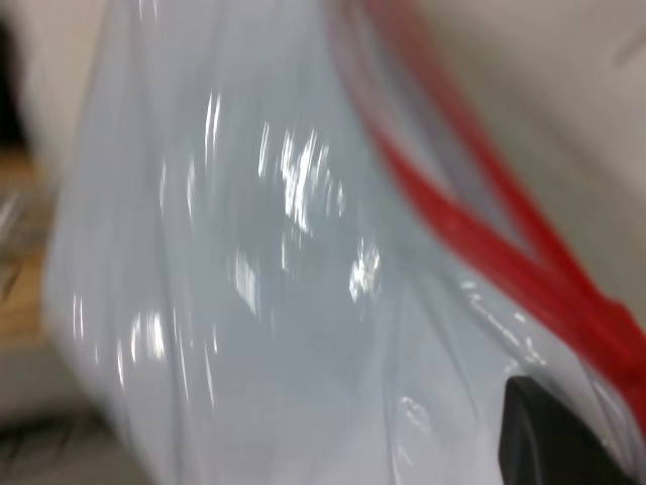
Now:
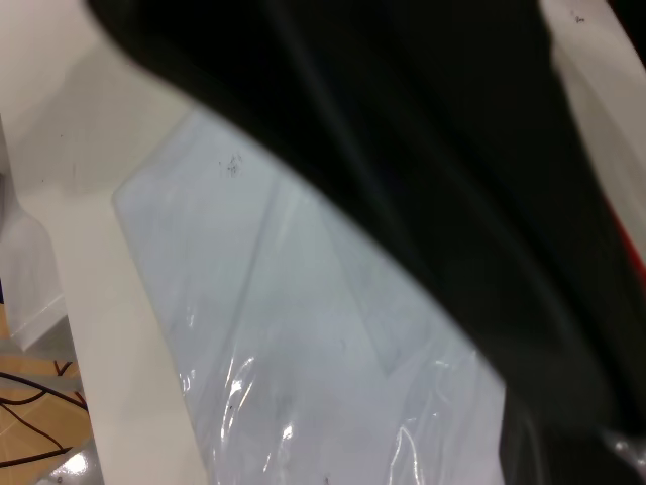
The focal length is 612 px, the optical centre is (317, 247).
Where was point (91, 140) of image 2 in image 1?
out of view
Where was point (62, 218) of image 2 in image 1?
[28, 36]
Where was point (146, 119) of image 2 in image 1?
out of view
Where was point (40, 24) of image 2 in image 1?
out of view
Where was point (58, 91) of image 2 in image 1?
out of view
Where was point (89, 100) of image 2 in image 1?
out of view
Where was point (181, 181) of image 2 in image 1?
out of view
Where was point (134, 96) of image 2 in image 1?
out of view
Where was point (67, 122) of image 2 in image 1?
out of view
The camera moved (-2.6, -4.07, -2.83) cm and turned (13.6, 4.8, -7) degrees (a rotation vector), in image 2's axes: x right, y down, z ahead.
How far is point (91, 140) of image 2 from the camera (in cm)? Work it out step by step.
Same point in image 1: out of view, so can't triangulate
Estimated depth ≈ 41.0 cm
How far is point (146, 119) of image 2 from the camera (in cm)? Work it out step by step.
Same point in image 1: out of view, so can't triangulate
Estimated depth ≈ 38.1 cm
